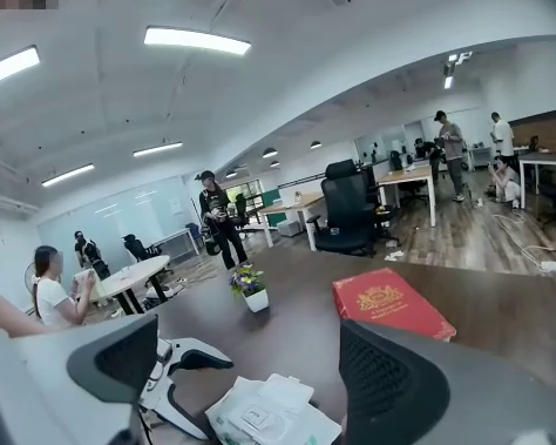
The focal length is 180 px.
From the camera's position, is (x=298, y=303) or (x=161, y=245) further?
(x=161, y=245)

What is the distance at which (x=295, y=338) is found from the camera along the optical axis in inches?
15.15

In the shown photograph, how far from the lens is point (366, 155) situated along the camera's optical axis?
19.136 ft

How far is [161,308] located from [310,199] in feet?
7.557

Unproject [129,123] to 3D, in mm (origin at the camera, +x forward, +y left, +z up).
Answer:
(3100, 3466, 2499)

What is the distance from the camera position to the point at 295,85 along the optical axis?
2697 mm

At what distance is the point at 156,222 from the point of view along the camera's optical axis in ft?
14.520

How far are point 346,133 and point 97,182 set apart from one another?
309.20 inches

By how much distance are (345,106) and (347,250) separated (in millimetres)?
5786

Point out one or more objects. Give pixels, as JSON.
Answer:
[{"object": "pack", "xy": [276, 426]}]

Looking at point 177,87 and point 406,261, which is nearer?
point 406,261

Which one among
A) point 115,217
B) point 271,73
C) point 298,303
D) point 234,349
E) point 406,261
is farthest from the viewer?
point 115,217

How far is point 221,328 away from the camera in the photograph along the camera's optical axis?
0.472 metres

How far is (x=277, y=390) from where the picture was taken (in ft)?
0.777

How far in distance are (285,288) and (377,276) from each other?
0.306m

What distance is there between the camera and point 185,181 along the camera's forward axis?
5.047m

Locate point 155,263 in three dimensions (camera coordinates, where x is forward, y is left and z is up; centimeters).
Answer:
(159.4, 130.9, -43.8)

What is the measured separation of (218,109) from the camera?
4216 mm
